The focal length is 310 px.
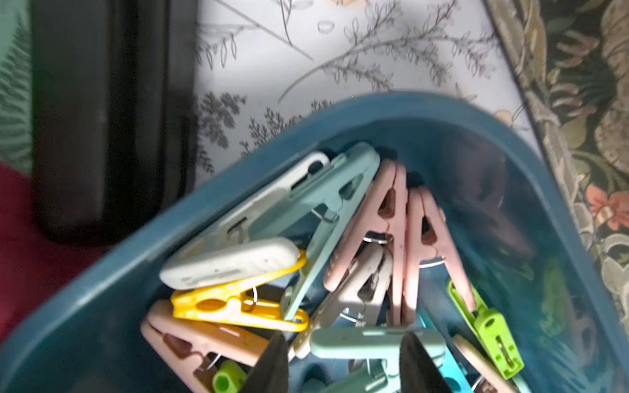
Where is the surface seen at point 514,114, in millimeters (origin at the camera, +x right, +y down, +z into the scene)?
(96, -37, 137)

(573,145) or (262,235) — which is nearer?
(262,235)

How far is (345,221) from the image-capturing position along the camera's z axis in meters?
0.120

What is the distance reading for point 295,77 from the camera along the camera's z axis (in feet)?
0.417

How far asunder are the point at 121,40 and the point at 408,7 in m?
0.106

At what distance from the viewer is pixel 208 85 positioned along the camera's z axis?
0.126 metres

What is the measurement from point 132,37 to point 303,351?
0.125 meters

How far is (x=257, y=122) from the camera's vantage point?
13.0 cm

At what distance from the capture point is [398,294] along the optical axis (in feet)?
0.414

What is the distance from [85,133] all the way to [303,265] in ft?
0.273

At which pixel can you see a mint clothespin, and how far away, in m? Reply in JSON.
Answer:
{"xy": [372, 343], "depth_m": 0.120}

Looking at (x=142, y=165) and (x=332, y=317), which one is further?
(x=332, y=317)

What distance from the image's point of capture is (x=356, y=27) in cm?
12.4

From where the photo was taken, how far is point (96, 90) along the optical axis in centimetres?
8.7

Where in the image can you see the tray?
[420, 109]

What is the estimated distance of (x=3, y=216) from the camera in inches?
3.33

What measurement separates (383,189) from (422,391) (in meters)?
0.066

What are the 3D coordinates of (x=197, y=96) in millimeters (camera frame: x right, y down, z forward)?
(-47, -39, 127)
